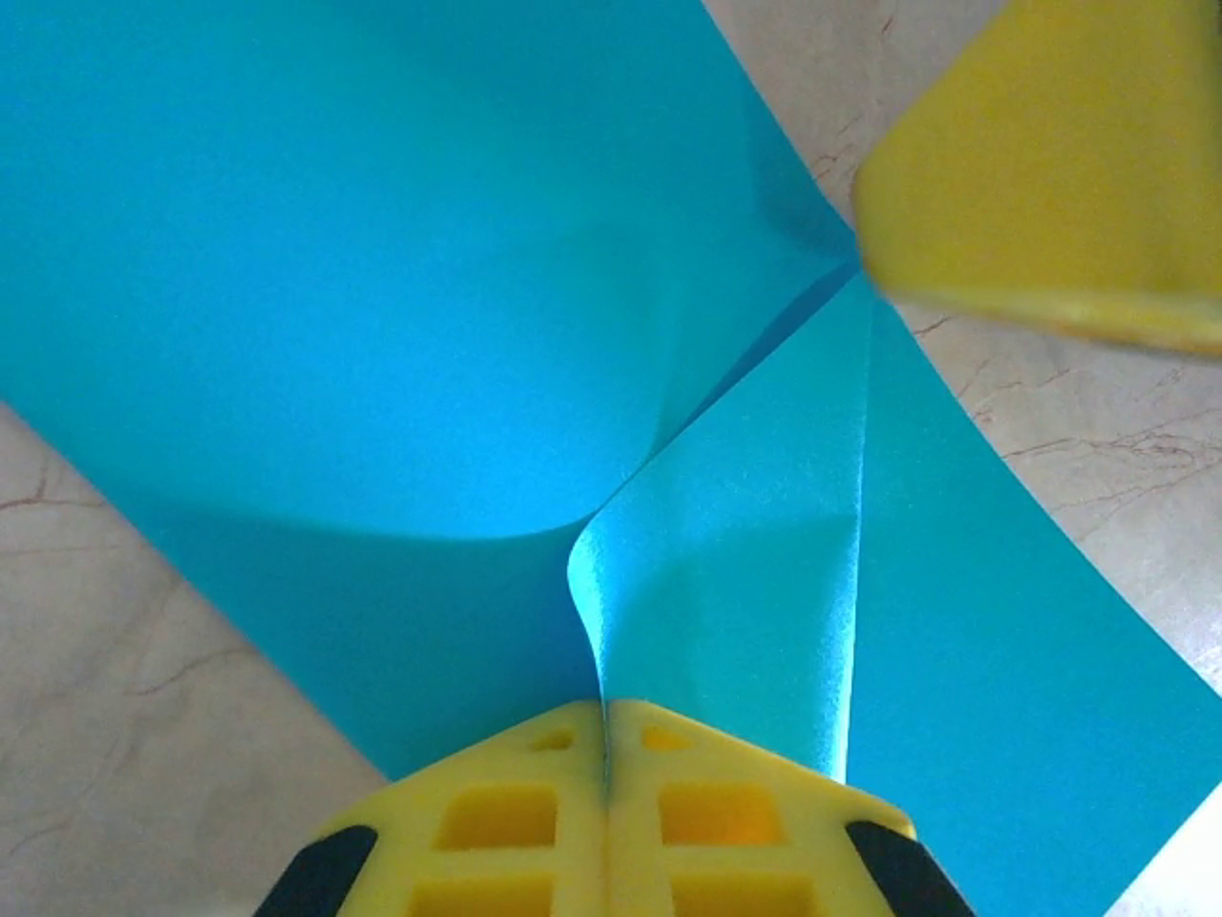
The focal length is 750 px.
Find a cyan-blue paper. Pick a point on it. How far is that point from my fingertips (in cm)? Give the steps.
Where the fingertips would meet: at (606, 745), depth ≈ 9.3 cm
Cyan-blue paper: at (405, 300), depth ≈ 8.6 cm
Forward = object depth - fingertip depth = 8.6 - 9.3 = -0.7 cm
Right of the fingertips ≈ -2.3 cm
Down from the fingertips ≈ -5.3 cm
Distance = sqrt(forward^2 + right^2 + down^2) = sqrt((-0.7)^2 + (-2.3)^2 + (-5.3)^2) = 5.8 cm
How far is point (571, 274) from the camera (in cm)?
9.3
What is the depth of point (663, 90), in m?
0.097
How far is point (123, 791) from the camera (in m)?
0.076
